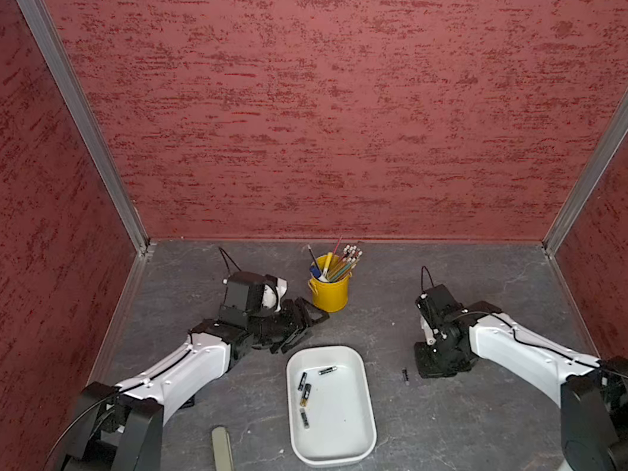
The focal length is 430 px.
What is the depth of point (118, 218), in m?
1.158
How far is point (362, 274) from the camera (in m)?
1.159
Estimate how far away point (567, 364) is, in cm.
51.9
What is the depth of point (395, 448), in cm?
86.8
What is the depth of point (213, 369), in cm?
61.2
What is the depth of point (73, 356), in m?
0.951
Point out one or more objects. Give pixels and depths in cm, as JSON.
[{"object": "coloured pencils bundle", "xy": [338, 263], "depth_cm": 98.5}, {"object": "yellow pencil cup", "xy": [334, 295], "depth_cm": 104.2}, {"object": "beige oblong case", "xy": [226, 470], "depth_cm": 81.0}, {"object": "white oval storage tray", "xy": [328, 388], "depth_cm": 94.4}]
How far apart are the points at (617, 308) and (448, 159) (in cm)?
52.7
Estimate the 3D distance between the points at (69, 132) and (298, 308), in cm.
64.7
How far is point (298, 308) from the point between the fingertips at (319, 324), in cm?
9.4
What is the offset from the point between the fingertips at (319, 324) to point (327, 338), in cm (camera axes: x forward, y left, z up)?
16.6, -1.7, -5.1
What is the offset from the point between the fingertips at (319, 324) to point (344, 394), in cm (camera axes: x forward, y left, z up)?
5.8, -5.3, -15.9
